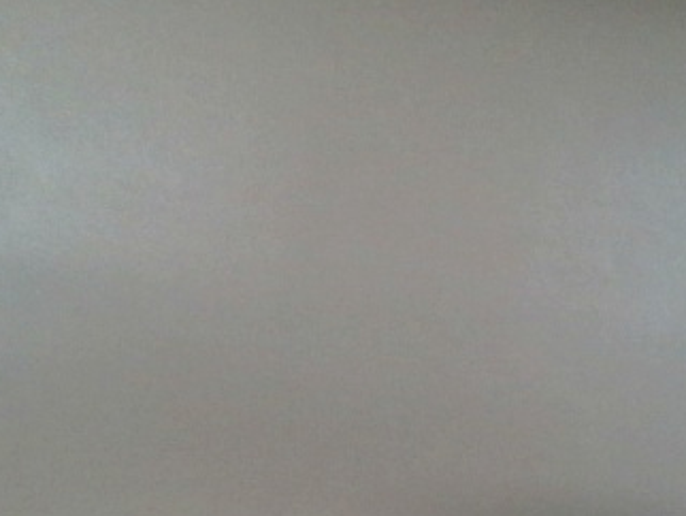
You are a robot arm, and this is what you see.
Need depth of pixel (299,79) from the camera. 54.8 centimeters
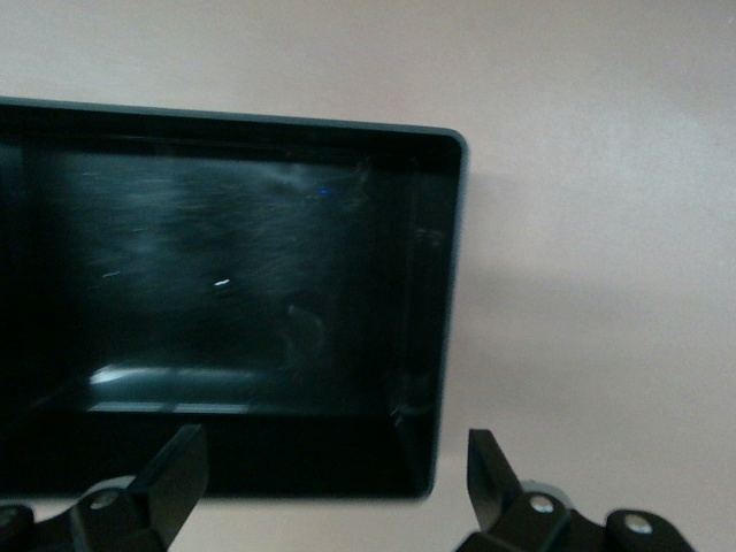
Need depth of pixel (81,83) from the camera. 31.4 centimeters
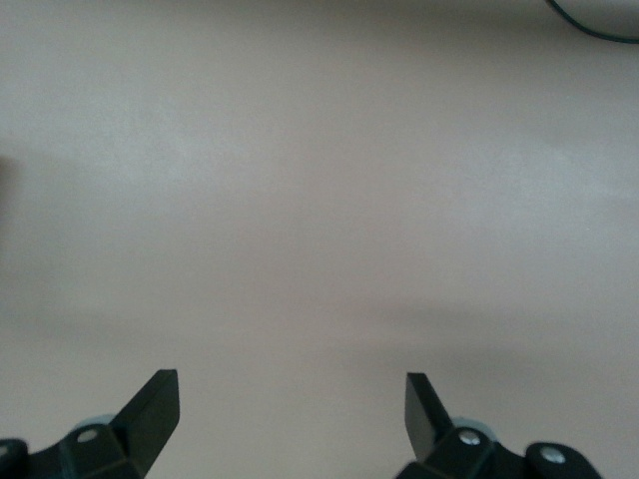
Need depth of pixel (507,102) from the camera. 53.9 centimeters
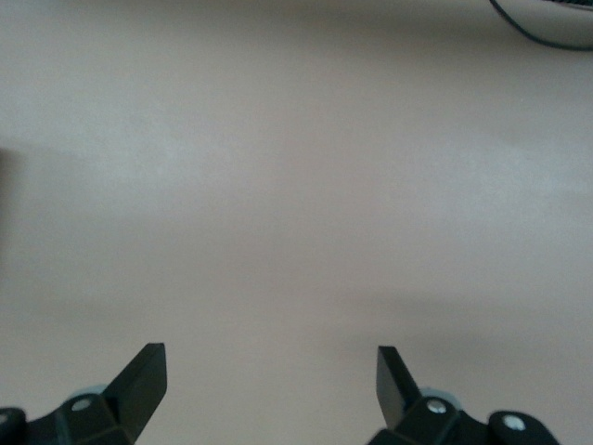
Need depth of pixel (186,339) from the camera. 54.9 centimeters
